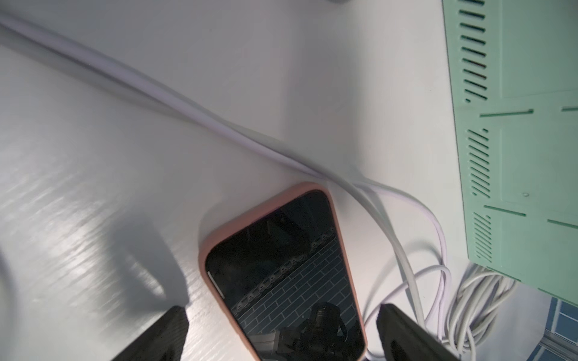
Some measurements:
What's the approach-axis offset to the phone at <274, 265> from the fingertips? about 0.7in
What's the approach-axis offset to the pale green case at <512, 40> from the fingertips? about 2.7in
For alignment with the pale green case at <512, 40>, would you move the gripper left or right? right
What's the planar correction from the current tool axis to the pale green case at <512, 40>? right: 4.8in / up: 4.2in
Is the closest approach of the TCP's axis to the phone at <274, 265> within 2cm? yes
